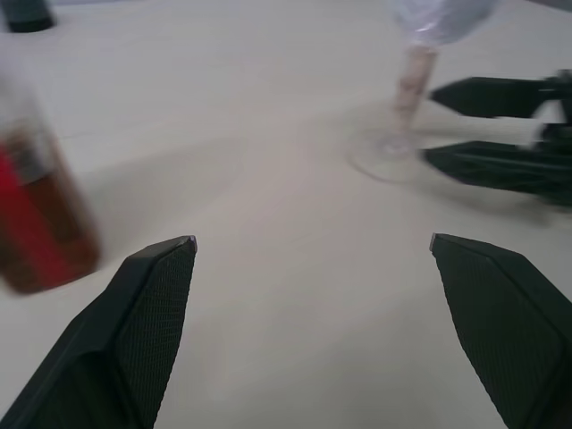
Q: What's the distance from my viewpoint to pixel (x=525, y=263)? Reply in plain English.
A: Pixel (x=525, y=263) is at a depth of 0.073 metres.
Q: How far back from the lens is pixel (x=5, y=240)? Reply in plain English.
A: The camera is separated from pixel (x=5, y=240) by 0.148 metres.
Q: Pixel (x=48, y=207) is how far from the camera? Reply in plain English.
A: Pixel (x=48, y=207) is at a depth of 0.152 metres.
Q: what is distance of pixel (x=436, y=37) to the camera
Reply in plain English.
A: The scene depth at pixel (x=436, y=37) is 0.199 metres.
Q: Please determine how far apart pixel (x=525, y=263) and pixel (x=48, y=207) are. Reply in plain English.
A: Pixel (x=48, y=207) lies at a distance from pixel (x=525, y=263) of about 0.174 metres.
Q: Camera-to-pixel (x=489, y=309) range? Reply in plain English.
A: The camera sees pixel (x=489, y=309) at a depth of 0.073 metres.
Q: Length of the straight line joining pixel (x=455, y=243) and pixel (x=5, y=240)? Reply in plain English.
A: Going straight from pixel (x=455, y=243) to pixel (x=5, y=240) covers 0.173 metres.
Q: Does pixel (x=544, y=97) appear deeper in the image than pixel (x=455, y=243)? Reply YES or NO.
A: YES.
